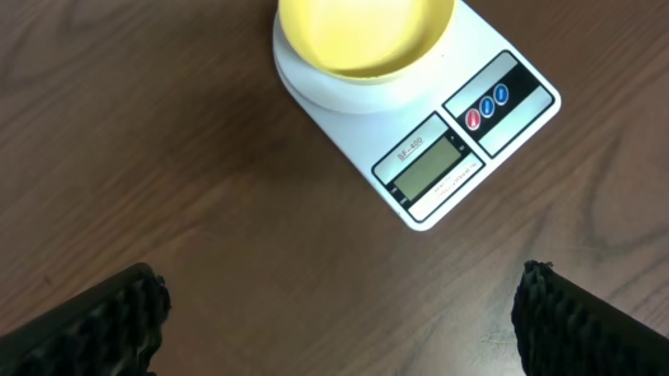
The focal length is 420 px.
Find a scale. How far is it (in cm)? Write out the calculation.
Pixel: (430, 128)
Opposite edges: (333, 140), (476, 13)
Apparent size = √((476 − 333)² + (140 − 13)²) = 191 px
Actual size ≈ 15.1 cm
Distance = focal length × actual size ÷ apparent size = 420 × 15.1 ÷ 191 = 33.2 cm
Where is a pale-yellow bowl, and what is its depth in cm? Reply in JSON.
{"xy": [367, 1], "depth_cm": 31.8}
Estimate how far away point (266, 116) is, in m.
0.36
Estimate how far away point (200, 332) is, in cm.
32.8
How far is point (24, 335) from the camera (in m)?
0.06
